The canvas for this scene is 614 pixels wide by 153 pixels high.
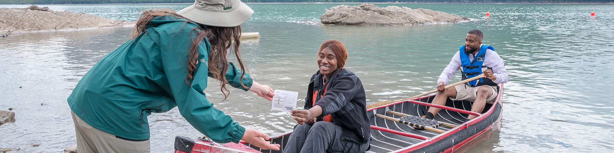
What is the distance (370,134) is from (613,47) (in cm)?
1634

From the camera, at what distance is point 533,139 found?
18.2ft

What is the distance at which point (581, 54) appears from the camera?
13.5m

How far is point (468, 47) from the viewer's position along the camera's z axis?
614 cm

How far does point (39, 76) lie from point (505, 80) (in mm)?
10640

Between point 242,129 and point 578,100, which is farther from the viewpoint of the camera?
point 578,100

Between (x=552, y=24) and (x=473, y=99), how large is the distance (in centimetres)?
2961

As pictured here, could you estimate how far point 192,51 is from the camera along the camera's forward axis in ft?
6.32

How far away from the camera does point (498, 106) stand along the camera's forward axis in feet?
20.1

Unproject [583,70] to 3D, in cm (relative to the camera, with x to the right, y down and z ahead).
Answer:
(746, -16, 1038)

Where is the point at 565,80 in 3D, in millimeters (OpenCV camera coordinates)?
(6178, 95, 9188)

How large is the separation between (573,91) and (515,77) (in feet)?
4.65

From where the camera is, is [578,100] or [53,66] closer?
[578,100]

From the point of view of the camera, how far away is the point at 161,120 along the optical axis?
626cm

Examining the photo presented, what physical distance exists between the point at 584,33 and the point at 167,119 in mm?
23619

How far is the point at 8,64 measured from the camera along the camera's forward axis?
11680 millimetres

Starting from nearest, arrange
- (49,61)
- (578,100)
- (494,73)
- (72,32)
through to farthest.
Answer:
(494,73)
(578,100)
(49,61)
(72,32)

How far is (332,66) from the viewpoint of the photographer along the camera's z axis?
3.59 metres

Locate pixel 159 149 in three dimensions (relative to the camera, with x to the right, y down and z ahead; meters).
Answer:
(-1.96, 0.96, 5.11)

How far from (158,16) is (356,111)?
2095mm

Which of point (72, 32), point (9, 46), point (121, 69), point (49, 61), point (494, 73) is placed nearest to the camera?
point (121, 69)

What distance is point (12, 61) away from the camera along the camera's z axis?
482 inches

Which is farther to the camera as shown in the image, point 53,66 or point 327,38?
point 327,38
